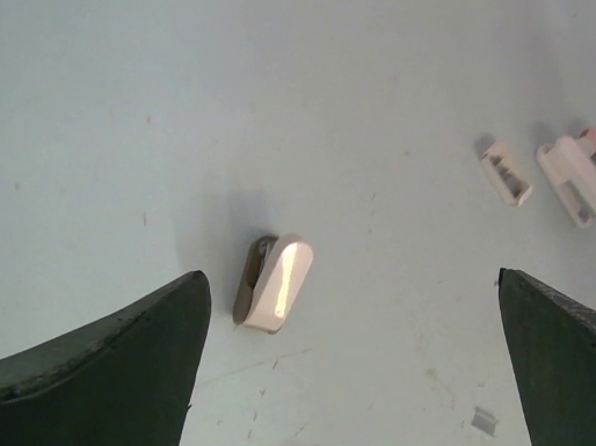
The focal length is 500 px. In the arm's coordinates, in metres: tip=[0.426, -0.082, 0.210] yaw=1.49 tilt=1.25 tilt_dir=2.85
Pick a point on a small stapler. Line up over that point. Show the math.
Small stapler: at (273, 282)
Where the gripper would land: (187, 331)
Gap right in the picture ≈ 0.037 m
Gap up in the picture ≈ 0.027 m
Picture right, in the arm's axes = (cos(yaw), sin(yaw)) = (cos(1.49), sin(1.49)) = (0.081, 0.997)
Picture up, in the arm's axes = (-sin(yaw), cos(yaw)) = (-0.997, 0.081)
Move = gap right · picture right + gap up · picture up = 0.037 · (0.081, 0.997) + 0.027 · (-0.997, 0.081) = (-0.024, 0.039) m
Goal = tip + move = (0.426, -0.082) + (-0.024, 0.039) = (0.402, -0.043) m
Length of the move = √((-0.024)² + 0.039²) = 0.046 m
Lined up already (within 0.02 m)? 0.046 ≥ 0.02, so no
